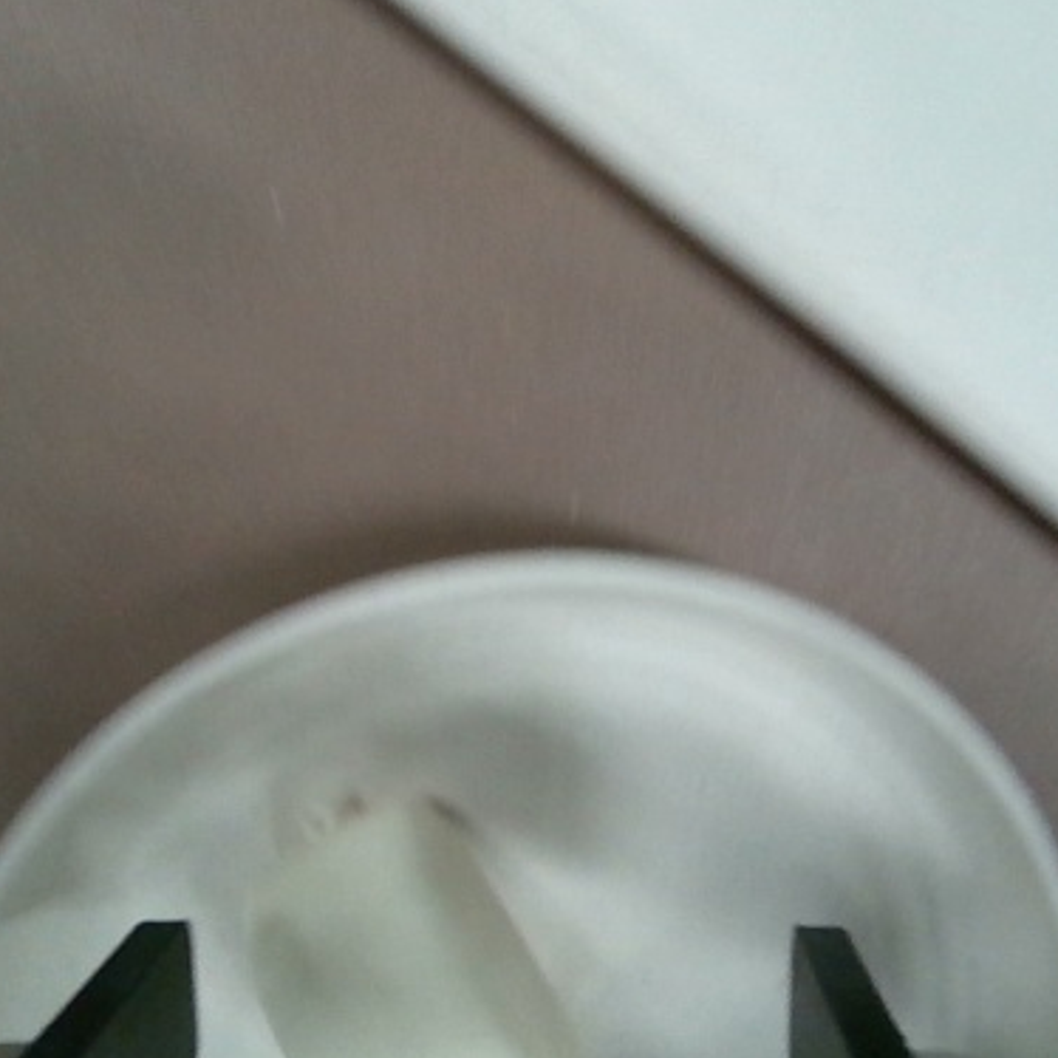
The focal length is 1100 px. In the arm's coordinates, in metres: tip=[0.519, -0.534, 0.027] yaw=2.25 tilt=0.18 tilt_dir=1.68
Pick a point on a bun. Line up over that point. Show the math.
Bun: at (417, 1011)
Where the gripper would land: (489, 984)
Error right in the image ≈ -0.011 m
Error up in the image ≈ -0.001 m
Image right, in the arm's axes = (cos(yaw), sin(yaw)) = (cos(2.25), sin(2.25)) = (-0.628, 0.778)
Image up, in the arm's axes = (-sin(yaw), cos(yaw)) = (-0.778, -0.628)
Move = error right × image right + error up × image up = -0.011 × (-0.628, 0.778) + (-0.001) × (-0.778, -0.628) = (0.008, -0.008) m
New position = tip + move = (0.519, -0.534) + (0.008, -0.008) = (0.527, -0.542) m
Length of the move = √(0.008² + (-0.008)²) = 0.011 m
Lined up before moving (within 0.02 m)? 0.011 < 0.02, so yes
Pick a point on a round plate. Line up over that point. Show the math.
Round plate: at (779, 773)
Where the gripper would land: (489, 984)
Error right in the image ≈ 0.054 m
Error up in the image ≈ 0.022 m
Image right, in the arm's axes = (cos(yaw), sin(yaw)) = (cos(2.25), sin(2.25)) = (-0.628, 0.778)
Image up, in the arm's axes = (-sin(yaw), cos(yaw)) = (-0.778, -0.628)
Move = error right × image right + error up × image up = 0.054 × (-0.628, 0.778) + 0.022 × (-0.778, -0.628) = (-0.051, 0.028) m
New position = tip + move = (0.519, -0.534) + (-0.051, 0.028) = (0.468, -0.506) m
Length of the move = √((-0.051)² + 0.028²) = 0.058 m
Lined up before moving (within 0.02 m)? 0.058 ≥ 0.02, so no
